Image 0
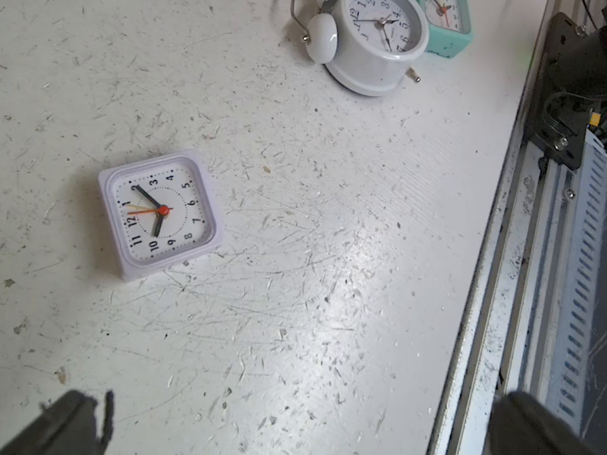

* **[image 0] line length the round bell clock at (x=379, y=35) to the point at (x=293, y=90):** 83 millimeters.
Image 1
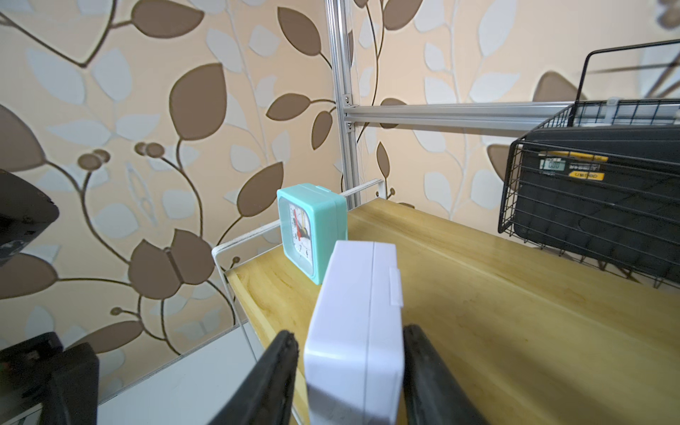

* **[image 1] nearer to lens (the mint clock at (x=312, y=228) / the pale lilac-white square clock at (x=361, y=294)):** The pale lilac-white square clock.
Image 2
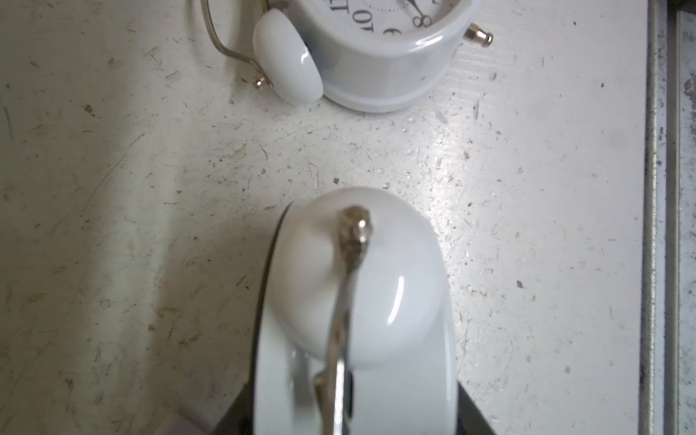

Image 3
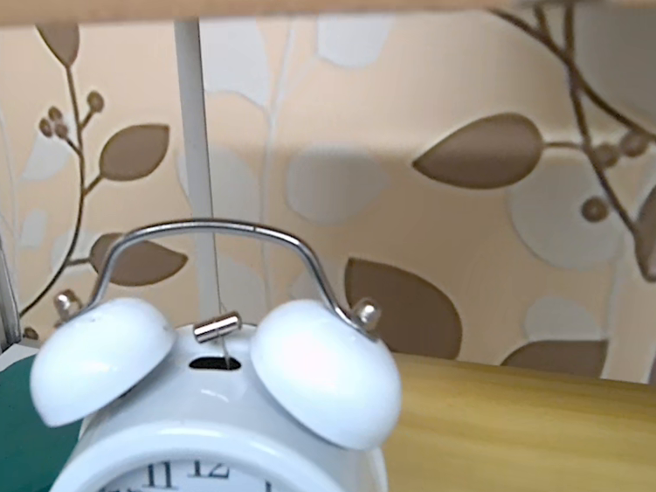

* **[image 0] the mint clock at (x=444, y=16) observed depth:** 381 millimeters.
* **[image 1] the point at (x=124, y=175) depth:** 432 millimeters.
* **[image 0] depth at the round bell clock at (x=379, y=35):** 330 millimeters.
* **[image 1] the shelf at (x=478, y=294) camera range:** 161 millimeters.
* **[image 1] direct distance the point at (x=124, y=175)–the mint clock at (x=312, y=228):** 468 millimeters.
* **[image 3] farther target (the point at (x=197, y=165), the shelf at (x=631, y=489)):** The point at (x=197, y=165).
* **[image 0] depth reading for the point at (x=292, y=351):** 286 millimeters.
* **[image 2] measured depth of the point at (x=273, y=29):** 120 millimeters.
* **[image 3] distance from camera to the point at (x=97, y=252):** 557 millimeters.
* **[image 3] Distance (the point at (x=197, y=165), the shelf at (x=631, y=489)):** 216 millimeters.
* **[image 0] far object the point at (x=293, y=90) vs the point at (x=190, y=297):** The point at (x=293, y=90).
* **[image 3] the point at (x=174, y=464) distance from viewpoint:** 126 millimeters.
